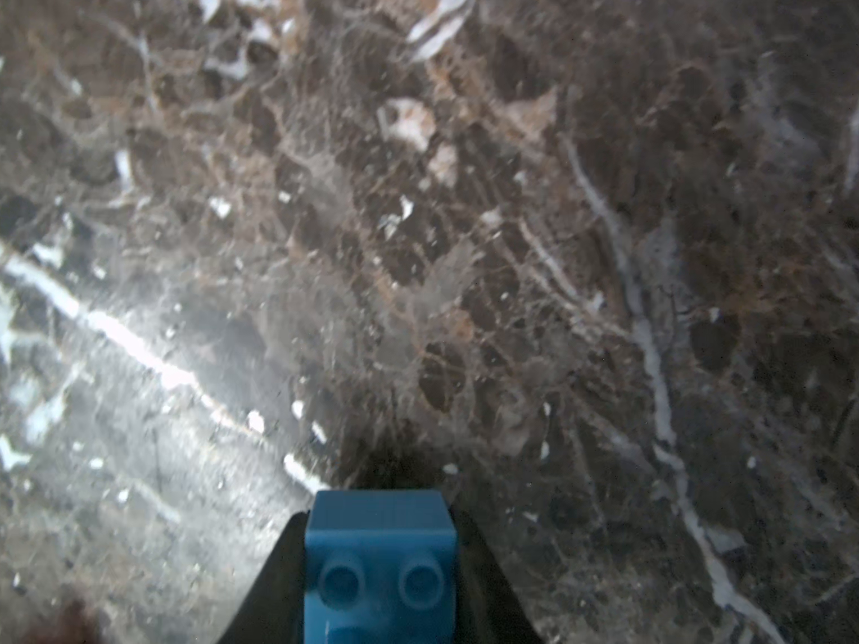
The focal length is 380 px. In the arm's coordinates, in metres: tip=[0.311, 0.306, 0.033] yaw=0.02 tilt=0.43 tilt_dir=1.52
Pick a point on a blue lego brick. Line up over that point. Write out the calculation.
Blue lego brick: at (379, 565)
Going straight down, the gripper lands at: (376, 532)
Gap right in the picture ≈ -0.001 m
Gap up in the picture ≈ 0.003 m
Picture right, in the arm's axes = (cos(yaw), sin(yaw)) = (cos(0.02), sin(0.02)) = (1.000, 0.020)
Picture up, in the arm's axes = (-sin(yaw), cos(yaw)) = (-0.020, 1.000)
Move = gap right · picture right + gap up · picture up = -0.001 · (1.000, 0.020) + 0.003 · (-0.020, 1.000) = (-0.001, 0.003) m
New position = tip + move = (0.311, 0.306) + (-0.001, 0.003) = (0.310, 0.309) m
Length of the move = √((-0.001)² + 0.003²) = 0.003 m
Lined up before moving (within 0.02 m)? 0.003 < 0.02, so yes
